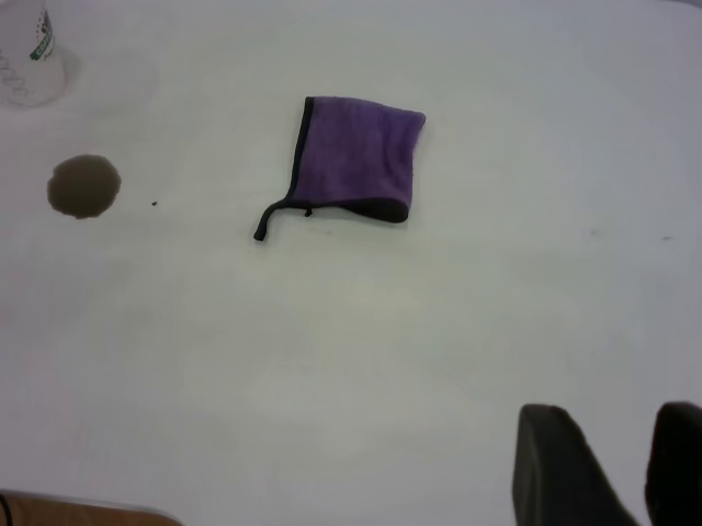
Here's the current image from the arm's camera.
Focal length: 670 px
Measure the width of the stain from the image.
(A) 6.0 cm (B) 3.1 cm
(A) 6.0 cm
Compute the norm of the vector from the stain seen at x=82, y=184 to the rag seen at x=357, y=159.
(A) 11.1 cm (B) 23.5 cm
(B) 23.5 cm
